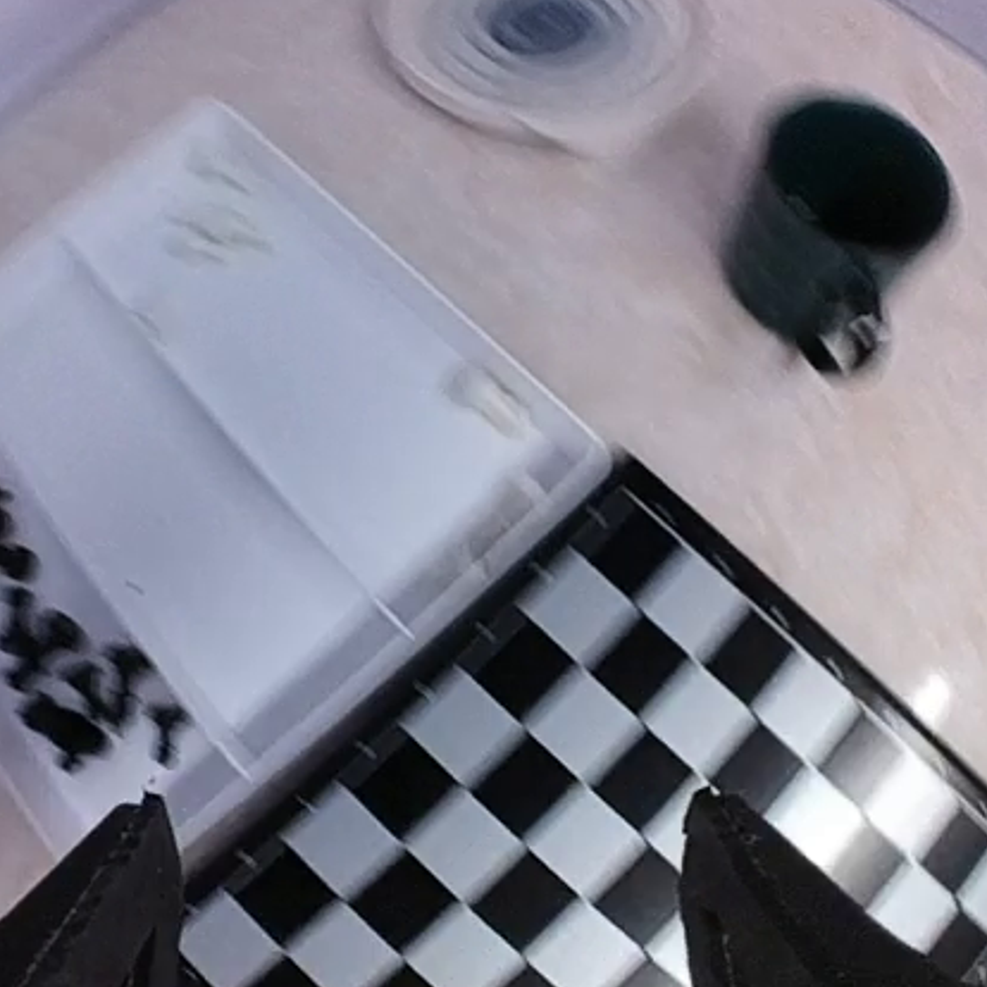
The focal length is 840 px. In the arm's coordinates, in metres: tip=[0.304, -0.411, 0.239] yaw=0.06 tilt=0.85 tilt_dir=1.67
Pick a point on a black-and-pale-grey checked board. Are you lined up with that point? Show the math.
Black-and-pale-grey checked board: at (487, 849)
Going straight down, the gripper lands at: (457, 786)
Error right in the picture ≈ 0.011 m
Error up in the picture ≈ -0.025 m
Picture right, in the arm's axes = (cos(yaw), sin(yaw)) = (cos(0.06), sin(0.06)) = (0.998, 0.060)
Picture up, in the arm's axes = (-sin(yaw), cos(yaw)) = (-0.060, 0.998)
Move = error right × picture right + error up × picture up = 0.011 × (0.998, 0.060) + (-0.025) × (-0.060, 0.998) = (0.012, -0.024) m
New position = tip + move = (0.304, -0.411) + (0.012, -0.024) = (0.316, -0.435) m
Distance to move = √(0.012² + (-0.024)²) = 0.027 m
Lined up (within 0.02 m)? 0.027 ≥ 0.02, so no
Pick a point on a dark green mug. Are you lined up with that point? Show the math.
Dark green mug: at (847, 201)
Going straight down, the gripper lands at: (457, 786)
Error right in the picture ≈ 0.195 m
Error up in the picture ≈ 0.240 m
Picture right, in the arm's axes = (cos(yaw), sin(yaw)) = (cos(0.06), sin(0.06)) = (0.998, 0.060)
Picture up, in the arm's axes = (-sin(yaw), cos(yaw)) = (-0.060, 0.998)
Move = error right × picture right + error up × picture up = 0.195 × (0.998, 0.060) + 0.240 × (-0.060, 0.998) = (0.180, 0.251) m
New position = tip + move = (0.304, -0.411) + (0.180, 0.251) = (0.484, -0.160) m
Distance to move = √(0.180² + 0.251²) = 0.309 m
Lined up (within 0.02 m)? 0.309 ≥ 0.02, so no
